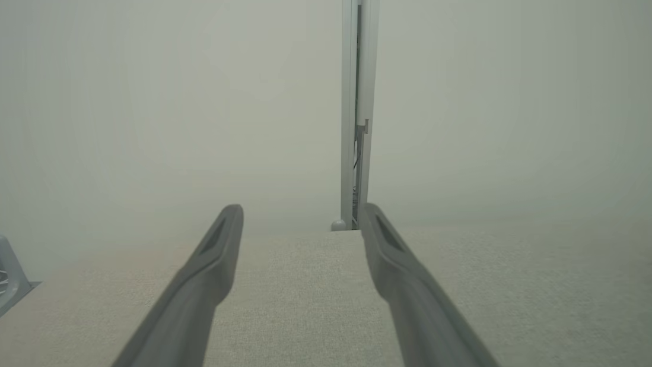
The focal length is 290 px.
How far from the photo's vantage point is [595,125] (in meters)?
0.716

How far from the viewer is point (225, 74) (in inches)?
23.49

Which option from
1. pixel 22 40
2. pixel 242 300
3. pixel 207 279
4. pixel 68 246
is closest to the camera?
pixel 207 279

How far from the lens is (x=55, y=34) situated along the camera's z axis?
0.522 m

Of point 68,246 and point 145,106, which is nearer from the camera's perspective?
point 145,106

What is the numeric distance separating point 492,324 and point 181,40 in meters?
0.679

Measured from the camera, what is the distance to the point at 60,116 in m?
0.582

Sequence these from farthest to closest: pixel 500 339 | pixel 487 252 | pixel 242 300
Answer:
pixel 487 252, pixel 242 300, pixel 500 339

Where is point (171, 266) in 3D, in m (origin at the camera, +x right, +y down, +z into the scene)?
(-0.216, 0.117, 0.396)

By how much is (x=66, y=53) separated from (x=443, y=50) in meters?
0.793

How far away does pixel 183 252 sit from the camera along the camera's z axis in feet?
1.423

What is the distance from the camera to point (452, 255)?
15.91 inches

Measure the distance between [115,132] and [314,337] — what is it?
62.1 centimetres

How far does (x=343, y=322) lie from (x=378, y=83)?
514mm

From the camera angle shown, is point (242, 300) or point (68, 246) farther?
point (68, 246)

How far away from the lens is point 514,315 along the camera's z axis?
304mm

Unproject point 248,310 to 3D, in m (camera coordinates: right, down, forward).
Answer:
(-0.084, 0.137, 0.313)

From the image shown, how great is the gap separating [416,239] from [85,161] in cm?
72.5

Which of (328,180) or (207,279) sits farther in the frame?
(328,180)

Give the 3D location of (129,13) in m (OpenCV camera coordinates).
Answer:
(-0.391, -0.337, 0.530)

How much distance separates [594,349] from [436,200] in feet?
1.676

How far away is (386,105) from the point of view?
670mm

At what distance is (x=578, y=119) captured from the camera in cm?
70.9
